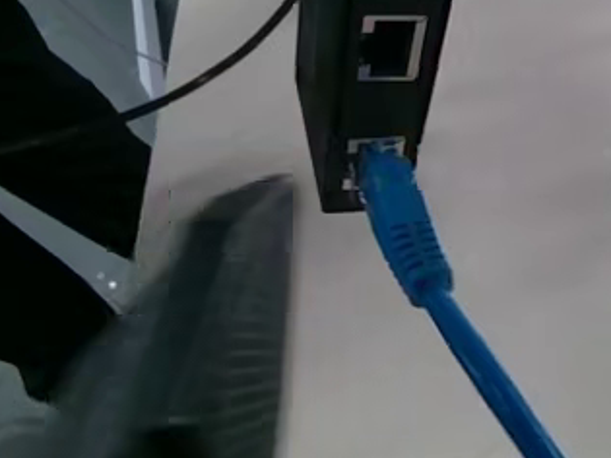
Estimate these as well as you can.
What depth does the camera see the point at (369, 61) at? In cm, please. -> 13.7cm
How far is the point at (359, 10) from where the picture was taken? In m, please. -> 0.129m
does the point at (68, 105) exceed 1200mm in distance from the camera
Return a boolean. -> false
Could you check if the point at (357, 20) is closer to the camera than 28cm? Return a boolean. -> true
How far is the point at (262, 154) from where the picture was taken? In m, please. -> 0.379m
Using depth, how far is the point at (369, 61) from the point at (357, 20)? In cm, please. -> 0.9cm
